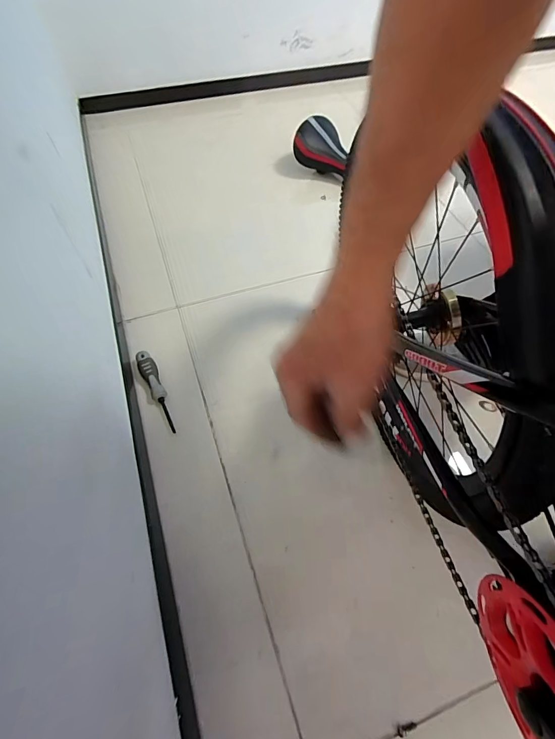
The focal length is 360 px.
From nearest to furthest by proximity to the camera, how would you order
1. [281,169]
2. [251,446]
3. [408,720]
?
[408,720], [251,446], [281,169]

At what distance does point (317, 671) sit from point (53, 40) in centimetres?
196.0

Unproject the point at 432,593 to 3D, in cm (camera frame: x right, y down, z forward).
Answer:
(23.8, 34.3, 55.6)

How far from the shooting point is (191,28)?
122.8 centimetres

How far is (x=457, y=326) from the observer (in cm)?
48.1

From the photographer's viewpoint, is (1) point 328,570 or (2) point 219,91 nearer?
(1) point 328,570

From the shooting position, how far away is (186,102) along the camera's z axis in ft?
4.368

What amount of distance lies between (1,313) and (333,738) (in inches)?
75.25

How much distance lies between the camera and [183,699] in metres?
0.460

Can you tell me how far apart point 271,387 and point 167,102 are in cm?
123.4

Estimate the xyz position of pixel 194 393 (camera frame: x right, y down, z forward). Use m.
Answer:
(-0.163, 0.048, 0.714)

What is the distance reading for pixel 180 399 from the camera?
704 mm

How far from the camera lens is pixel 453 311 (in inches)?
19.06

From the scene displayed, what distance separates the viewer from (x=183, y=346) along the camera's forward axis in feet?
2.564

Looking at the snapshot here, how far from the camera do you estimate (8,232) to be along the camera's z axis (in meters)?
1.582

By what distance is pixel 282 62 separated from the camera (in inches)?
53.35

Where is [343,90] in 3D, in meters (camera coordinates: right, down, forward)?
(0.262, -1.109, 1.442)

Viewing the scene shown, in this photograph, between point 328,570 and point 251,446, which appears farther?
point 251,446

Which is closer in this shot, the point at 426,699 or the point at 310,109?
the point at 426,699

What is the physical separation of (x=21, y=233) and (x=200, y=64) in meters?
1.032

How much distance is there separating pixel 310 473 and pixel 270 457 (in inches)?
3.00

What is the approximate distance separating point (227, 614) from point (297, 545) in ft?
0.464

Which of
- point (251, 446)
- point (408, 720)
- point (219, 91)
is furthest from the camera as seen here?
point (219, 91)
